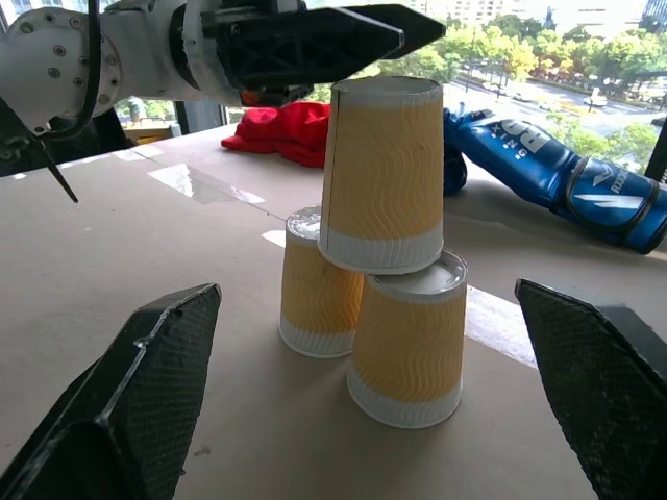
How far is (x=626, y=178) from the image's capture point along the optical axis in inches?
14.83

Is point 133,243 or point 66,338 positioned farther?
point 133,243

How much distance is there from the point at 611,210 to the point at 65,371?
1.522 feet

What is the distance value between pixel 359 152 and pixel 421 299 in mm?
76

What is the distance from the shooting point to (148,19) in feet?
0.746

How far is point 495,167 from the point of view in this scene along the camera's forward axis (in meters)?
0.426

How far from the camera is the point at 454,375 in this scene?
0.222 meters

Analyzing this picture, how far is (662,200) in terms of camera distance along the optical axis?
1.186 ft

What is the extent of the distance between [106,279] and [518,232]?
38.9cm

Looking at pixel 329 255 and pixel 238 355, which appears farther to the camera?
pixel 238 355

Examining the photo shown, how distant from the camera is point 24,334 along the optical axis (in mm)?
297

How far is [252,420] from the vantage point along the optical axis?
0.227 metres

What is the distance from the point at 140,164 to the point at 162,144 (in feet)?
0.303

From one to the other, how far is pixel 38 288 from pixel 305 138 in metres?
0.384

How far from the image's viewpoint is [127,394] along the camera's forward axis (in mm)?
61

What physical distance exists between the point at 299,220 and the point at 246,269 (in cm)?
12.1

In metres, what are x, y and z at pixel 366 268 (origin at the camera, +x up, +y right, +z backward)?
(-0.008, 0.018, -0.199)

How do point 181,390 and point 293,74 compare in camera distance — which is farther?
point 293,74

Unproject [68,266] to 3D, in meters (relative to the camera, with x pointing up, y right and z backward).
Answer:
(-0.014, -0.241, -0.377)

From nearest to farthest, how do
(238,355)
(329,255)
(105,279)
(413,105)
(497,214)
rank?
(413,105) < (329,255) < (238,355) < (105,279) < (497,214)

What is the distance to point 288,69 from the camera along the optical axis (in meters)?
0.187

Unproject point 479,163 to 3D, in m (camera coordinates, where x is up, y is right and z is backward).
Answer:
(0.095, 0.162, -0.437)

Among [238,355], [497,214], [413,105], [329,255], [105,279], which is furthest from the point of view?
[497,214]
